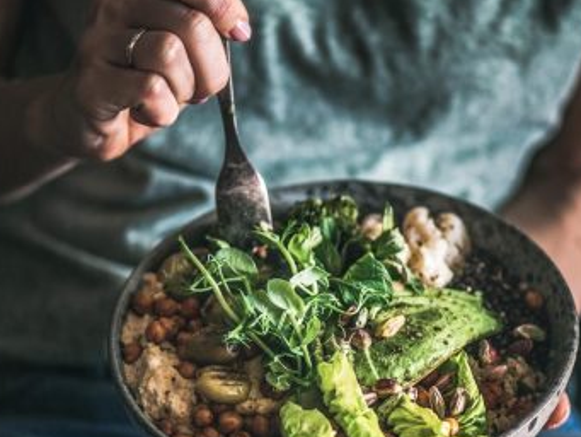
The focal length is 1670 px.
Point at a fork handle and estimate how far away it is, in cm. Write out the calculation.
Position in the image: (230, 115)
Endpoints: (224, 38), (234, 161)
Size in pixels = √((234 − 224)² + (161 − 38)²) = 123 px
True size ≈ 5.4 cm
Depth = focal length × true size / size in pixels = 1670 × 5.4 / 123 = 73.3 cm
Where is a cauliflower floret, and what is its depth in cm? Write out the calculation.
Position in the image: (435, 246)
Endpoints: (423, 207), (447, 284)
Size in pixels = √((447 − 423)² + (284 − 207)²) = 81 px
True size ≈ 3.6 cm
Depth = focal length × true size / size in pixels = 1670 × 3.6 / 81 = 74.2 cm
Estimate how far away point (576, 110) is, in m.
0.993
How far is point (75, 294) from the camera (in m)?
0.892
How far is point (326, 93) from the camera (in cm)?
89.8
